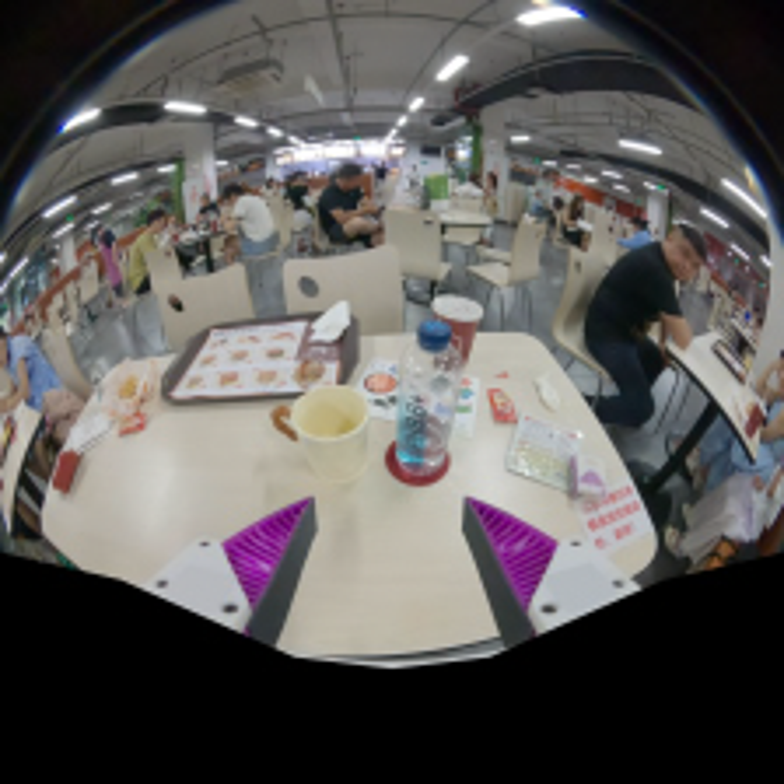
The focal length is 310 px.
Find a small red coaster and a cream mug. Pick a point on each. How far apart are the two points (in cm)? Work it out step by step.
Small red coaster: at (397, 470), depth ≈ 40.4 cm
Cream mug: at (330, 421), depth ≈ 40.5 cm
Offset in the image plane ≈ 11.1 cm
Depth offset = 40.5 - 40.4 = 0.1 cm
Distance = √(offset in the image plane² + depth offset²) = √(11.1² + 0.1²) = 11.1 cm
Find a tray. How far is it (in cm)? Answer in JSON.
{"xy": [348, 348], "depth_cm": 57.5}
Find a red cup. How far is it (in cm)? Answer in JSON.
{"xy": [460, 313], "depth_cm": 50.3}
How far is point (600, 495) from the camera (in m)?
0.336
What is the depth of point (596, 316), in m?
1.077
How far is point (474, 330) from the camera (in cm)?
50.9
